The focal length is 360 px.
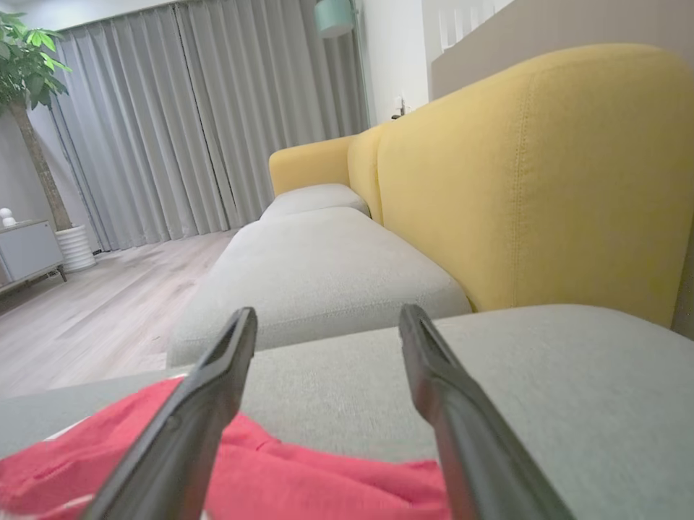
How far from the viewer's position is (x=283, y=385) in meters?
0.341

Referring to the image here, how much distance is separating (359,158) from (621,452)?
6.385 feet

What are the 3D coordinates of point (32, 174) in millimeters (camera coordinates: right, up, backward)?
(-2646, 732, -2838)

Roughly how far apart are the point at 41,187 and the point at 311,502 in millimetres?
3825

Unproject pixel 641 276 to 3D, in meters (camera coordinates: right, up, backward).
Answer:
(0.458, -0.027, -0.571)

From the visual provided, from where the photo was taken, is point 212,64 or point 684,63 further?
point 212,64

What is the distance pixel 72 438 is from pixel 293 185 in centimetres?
270.5

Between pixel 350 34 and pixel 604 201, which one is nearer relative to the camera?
pixel 604 201

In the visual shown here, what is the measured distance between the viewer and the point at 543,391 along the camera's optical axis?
0.295 m

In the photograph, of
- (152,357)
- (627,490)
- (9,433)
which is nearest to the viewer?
(627,490)

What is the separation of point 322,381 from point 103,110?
4.005 m

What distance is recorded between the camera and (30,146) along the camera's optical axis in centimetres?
272.1

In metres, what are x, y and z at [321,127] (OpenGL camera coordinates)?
(-0.254, 1.275, -3.538)

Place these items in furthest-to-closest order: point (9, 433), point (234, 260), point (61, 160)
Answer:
point (61, 160)
point (234, 260)
point (9, 433)

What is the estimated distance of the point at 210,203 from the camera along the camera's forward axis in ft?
11.799

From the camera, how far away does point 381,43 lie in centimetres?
250.4

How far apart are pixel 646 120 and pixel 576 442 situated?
0.479 meters

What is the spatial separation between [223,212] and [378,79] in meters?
1.933

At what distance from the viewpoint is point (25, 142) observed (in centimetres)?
279.4

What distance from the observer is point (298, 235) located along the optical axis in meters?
1.088

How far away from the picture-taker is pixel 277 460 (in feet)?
0.667

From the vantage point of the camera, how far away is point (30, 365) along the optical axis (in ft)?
4.279

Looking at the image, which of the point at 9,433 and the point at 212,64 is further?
the point at 212,64
